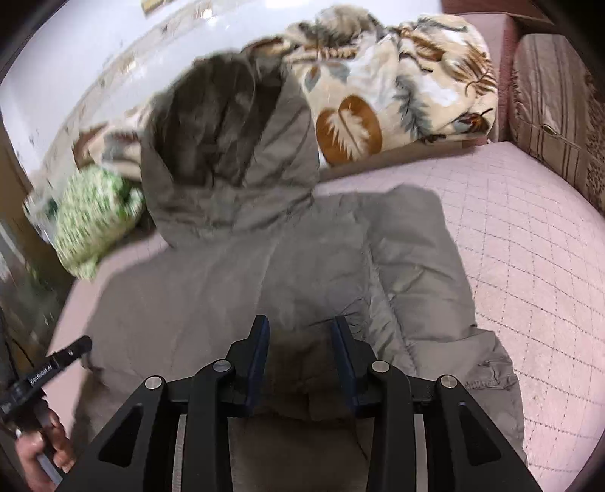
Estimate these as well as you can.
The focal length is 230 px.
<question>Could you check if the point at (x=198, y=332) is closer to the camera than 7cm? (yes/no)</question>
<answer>No.</answer>
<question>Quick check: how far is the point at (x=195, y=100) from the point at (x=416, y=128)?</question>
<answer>33.0cm.</answer>
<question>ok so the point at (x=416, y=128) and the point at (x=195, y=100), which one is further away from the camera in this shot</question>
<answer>The point at (x=416, y=128).</answer>
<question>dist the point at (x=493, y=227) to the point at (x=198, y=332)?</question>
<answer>32.7cm.</answer>
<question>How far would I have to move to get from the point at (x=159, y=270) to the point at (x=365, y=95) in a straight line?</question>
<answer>39.2cm.</answer>
